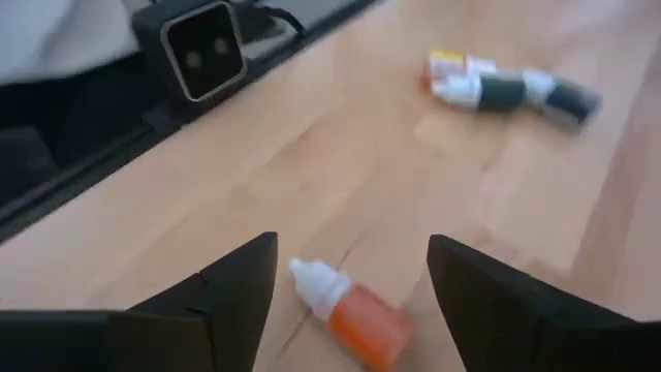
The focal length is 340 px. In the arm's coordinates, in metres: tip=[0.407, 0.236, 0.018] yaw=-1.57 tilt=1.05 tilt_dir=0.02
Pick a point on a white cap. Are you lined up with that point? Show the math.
White cap: pixel (322, 285)
Going straight down, the gripper lands at: (356, 281)
Offset right in the image: about -0.012 m
Offset up in the image: about -0.008 m
Image right, in the arm's axes = (cos(yaw), sin(yaw)) = (cos(-1.57), sin(-1.57)) = (0.001, -1.000)
Image up, in the arm's axes = (-sin(yaw), cos(yaw)) = (1.000, 0.001)
Move = offset right * image right + offset up * image up = -0.012 * (0.001, -1.000) + (-0.008) * (1.000, 0.001) = (-0.008, 0.012) m
Goal = tip + move = (0.407, 0.236) + (-0.008, 0.012) = (0.399, 0.248) m
Distance to move = sqrt((-0.008)^2 + 0.012^2) = 0.014 m
Lined up (within 0.02 m)? 0.014 < 0.02, so yes
